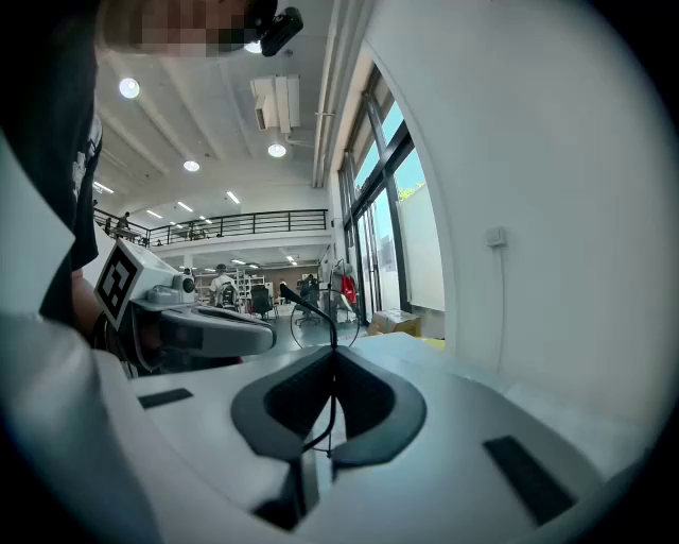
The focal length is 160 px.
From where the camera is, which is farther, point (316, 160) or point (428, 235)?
point (316, 160)

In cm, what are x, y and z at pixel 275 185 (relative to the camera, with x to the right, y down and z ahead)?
(-213.3, -285.5, 491.5)

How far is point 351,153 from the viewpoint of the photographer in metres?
3.895

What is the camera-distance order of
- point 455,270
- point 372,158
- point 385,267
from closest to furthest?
point 455,270
point 385,267
point 372,158

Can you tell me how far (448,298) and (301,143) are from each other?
526.7 cm

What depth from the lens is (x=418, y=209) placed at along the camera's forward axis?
1558 mm

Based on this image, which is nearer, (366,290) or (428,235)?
(428,235)

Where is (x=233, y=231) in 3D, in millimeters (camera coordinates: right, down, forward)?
(-3576, -1300, 4883)

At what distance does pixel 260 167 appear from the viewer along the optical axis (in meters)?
4.604

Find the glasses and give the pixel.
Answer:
(323, 318)

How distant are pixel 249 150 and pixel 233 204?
1892mm

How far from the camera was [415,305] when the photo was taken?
6.117 ft

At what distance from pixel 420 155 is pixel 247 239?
5292mm

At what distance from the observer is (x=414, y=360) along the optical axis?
23.20 inches

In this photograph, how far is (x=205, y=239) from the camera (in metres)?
4.575

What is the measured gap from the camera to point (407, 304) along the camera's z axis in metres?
1.861

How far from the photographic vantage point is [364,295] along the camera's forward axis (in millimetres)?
3343

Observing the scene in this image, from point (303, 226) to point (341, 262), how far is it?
7.741 feet
